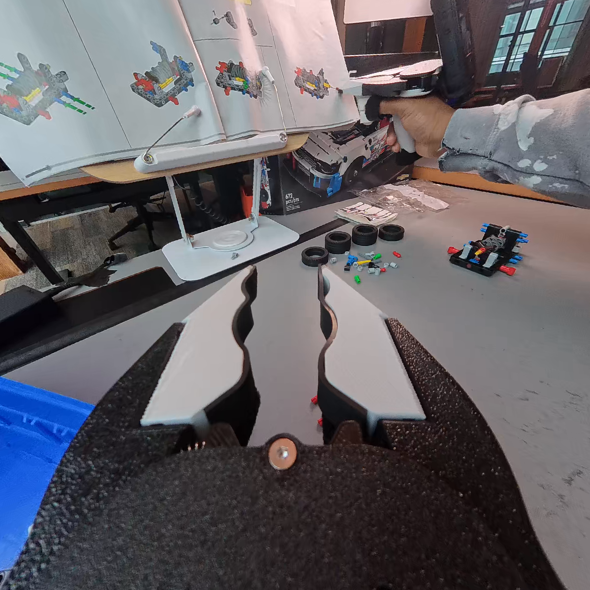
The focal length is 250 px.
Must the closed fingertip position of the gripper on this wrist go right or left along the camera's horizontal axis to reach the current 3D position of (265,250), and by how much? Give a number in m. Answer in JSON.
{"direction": "left", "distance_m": 0.051}

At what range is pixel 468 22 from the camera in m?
0.281

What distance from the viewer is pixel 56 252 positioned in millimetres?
2106

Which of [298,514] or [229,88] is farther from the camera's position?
[229,88]

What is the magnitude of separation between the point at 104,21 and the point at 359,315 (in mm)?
410

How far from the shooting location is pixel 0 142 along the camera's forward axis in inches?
10.27

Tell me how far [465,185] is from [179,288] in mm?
696

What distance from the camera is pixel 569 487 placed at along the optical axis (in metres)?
0.160

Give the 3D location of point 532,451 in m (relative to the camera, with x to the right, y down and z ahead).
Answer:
(0.170, 0.112, 0.176)

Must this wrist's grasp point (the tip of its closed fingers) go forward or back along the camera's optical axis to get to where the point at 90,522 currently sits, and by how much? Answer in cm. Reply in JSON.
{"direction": "back", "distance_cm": 10.9}

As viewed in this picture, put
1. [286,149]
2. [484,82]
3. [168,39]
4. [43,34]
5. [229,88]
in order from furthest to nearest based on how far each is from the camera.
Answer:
[484,82], [286,149], [229,88], [168,39], [43,34]

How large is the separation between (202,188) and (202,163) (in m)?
2.375

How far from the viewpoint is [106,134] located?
0.279 meters

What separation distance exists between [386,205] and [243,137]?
0.326m

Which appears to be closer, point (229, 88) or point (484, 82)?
point (229, 88)

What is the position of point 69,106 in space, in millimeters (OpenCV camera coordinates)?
(-239, -200, 262)

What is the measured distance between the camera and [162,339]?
0.280 feet

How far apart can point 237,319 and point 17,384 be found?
0.149m

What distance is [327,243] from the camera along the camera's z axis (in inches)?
16.11

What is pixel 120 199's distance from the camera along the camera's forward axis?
55.39 inches

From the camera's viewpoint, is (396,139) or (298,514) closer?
(298,514)

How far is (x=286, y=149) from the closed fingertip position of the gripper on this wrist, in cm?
32.9

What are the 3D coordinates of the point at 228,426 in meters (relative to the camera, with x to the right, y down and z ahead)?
(-0.016, 0.032, 0.060)

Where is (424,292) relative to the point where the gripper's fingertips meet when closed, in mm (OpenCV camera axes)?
(168, 11, 169)

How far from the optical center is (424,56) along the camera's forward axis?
50.8 centimetres

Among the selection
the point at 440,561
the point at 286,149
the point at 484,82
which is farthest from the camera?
the point at 484,82
